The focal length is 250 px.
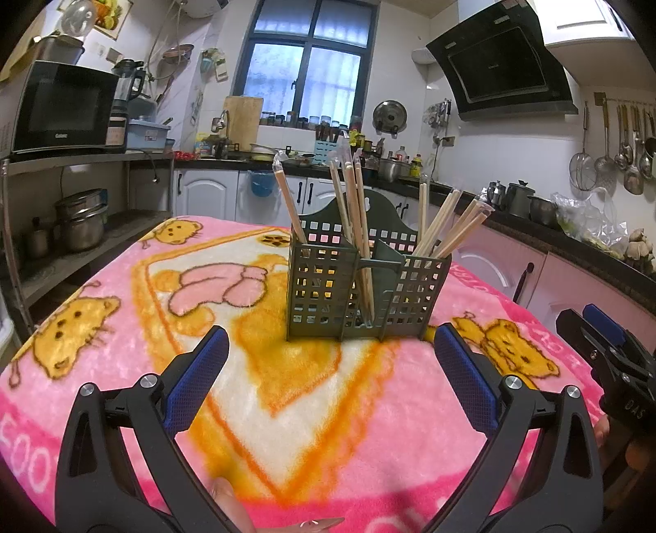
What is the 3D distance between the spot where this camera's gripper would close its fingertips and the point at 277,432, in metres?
0.101

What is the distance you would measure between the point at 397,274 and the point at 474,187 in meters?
1.414

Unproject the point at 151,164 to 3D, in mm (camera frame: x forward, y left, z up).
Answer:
(1184, 1079, 590)

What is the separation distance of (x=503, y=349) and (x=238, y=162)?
148.5 centimetres

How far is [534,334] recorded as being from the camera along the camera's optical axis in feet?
1.036

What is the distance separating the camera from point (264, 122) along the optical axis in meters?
1.778

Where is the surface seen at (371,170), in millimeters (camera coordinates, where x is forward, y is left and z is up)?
(1686, -309, 640)

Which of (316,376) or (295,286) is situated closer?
(316,376)

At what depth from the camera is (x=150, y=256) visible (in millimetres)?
385

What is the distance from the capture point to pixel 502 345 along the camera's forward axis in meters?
0.289

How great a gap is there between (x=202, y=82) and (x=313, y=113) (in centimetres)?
98.5

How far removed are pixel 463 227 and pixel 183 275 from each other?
1.276 feet

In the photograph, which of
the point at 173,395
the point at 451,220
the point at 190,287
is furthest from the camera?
the point at 451,220

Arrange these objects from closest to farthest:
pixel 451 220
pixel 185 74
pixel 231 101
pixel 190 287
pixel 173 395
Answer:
pixel 173 395 → pixel 190 287 → pixel 451 220 → pixel 185 74 → pixel 231 101

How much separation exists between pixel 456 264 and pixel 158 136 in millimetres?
1528

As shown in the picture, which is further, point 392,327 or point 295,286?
point 392,327

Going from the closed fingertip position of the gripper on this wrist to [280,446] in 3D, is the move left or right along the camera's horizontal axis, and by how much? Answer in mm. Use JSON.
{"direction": "left", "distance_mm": 33}

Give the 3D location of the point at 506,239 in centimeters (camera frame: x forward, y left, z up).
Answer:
(53.4, -46.3, 5.6)

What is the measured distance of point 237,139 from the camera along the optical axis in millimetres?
1696

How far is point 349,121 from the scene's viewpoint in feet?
6.345

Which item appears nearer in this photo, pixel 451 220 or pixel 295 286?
pixel 295 286

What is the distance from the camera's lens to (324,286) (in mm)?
248

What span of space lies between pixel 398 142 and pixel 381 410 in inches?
85.01

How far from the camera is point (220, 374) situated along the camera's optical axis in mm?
195

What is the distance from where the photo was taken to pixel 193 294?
306mm

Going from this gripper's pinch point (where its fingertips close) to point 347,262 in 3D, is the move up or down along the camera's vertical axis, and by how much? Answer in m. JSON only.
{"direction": "up", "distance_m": 0.034}

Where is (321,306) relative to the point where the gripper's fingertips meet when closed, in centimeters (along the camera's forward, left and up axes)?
(12.6, 0.6, -1.2)
